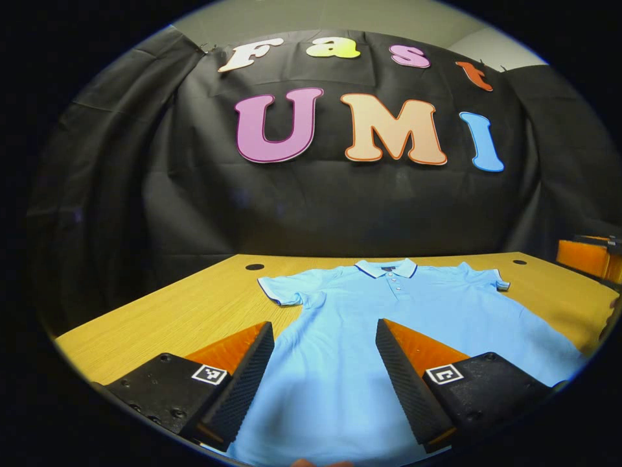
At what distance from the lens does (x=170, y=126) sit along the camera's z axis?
61.8 cm

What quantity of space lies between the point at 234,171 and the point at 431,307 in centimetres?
70.6

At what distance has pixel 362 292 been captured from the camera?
373 mm

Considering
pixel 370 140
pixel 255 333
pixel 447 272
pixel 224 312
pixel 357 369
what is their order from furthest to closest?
pixel 370 140, pixel 447 272, pixel 224 312, pixel 357 369, pixel 255 333

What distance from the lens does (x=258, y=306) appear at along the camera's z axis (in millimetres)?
338

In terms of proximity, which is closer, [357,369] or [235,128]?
[357,369]

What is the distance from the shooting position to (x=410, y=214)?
23.40 inches

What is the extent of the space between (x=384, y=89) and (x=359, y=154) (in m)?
0.314

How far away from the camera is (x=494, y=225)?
530mm

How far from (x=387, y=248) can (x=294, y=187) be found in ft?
1.215

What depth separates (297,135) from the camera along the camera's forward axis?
0.595 m

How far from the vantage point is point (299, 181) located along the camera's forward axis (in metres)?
0.633

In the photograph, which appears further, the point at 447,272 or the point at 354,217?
the point at 354,217

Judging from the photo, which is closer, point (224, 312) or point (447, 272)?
point (224, 312)

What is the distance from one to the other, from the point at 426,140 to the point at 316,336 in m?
0.683

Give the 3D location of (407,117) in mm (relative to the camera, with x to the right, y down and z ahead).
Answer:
(306, -439, 526)

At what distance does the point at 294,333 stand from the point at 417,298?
22.8cm

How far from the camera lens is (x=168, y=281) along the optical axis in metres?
0.691

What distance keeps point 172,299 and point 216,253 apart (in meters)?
0.393

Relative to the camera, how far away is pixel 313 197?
63.7 centimetres

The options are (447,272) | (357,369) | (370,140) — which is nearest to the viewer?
(357,369)

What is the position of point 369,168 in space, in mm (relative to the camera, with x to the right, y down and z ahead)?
(176, -226, 588)

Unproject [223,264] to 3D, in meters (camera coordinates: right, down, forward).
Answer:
(-0.275, 0.109, 0.598)
